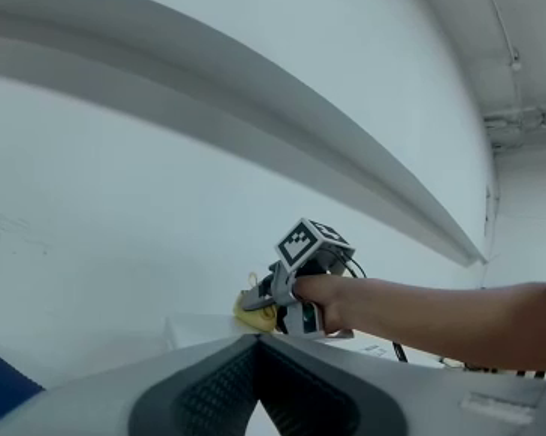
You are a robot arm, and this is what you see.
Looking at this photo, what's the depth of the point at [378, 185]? 92 cm.
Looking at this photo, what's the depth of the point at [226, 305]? 54 cm.
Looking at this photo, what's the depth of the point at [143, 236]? 43 cm.
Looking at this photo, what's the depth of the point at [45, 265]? 32 cm.
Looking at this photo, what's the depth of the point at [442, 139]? 97 cm.
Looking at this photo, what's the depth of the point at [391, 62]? 68 cm.
